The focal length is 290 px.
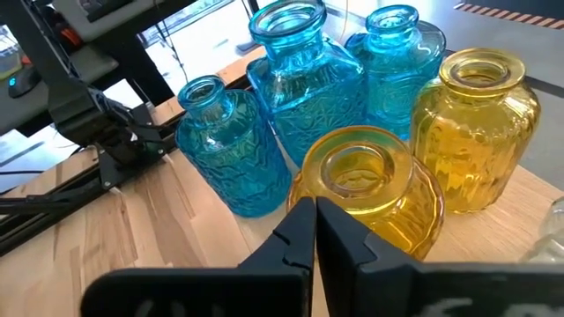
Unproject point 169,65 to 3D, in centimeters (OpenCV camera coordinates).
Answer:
(-118.6, -94.0, 287.4)

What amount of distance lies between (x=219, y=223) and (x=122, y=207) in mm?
204

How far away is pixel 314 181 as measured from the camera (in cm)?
12.3

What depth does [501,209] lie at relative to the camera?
186mm

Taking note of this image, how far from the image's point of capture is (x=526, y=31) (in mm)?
1761

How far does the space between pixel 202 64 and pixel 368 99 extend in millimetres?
2747

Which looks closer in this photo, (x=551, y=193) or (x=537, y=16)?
(x=551, y=193)

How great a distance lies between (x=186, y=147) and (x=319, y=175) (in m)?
0.100

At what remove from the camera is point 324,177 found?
0.400 ft

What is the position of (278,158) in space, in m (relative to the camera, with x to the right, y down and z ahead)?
(-0.007, 0.000, 0.216)

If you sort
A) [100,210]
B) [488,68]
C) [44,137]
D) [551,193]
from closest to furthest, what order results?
[488,68], [551,193], [100,210], [44,137]

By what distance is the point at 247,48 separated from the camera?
8.682 feet

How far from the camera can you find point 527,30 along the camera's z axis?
69.44 inches

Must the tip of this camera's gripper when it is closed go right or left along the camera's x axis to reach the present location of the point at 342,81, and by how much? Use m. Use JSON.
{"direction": "right", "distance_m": 0.023}

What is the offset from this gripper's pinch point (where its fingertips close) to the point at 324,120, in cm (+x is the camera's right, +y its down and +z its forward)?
(1.4, -4.3, 7.6)

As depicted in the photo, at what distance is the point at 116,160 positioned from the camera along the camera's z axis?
0.526 m

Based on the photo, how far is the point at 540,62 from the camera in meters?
1.567

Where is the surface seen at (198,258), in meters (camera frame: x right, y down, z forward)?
(-0.121, 0.137, 0.391)

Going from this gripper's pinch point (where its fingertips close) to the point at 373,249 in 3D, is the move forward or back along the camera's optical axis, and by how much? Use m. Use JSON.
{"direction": "back", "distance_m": 0.044}

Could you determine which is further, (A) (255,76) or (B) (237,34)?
(B) (237,34)

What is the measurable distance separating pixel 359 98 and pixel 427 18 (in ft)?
8.108

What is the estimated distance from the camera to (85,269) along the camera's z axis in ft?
1.408

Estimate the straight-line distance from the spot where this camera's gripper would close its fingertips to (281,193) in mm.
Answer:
122

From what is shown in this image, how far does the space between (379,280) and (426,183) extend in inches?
3.40

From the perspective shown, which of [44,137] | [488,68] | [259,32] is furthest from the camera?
[44,137]

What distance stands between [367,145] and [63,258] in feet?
1.771

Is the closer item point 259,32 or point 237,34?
point 259,32
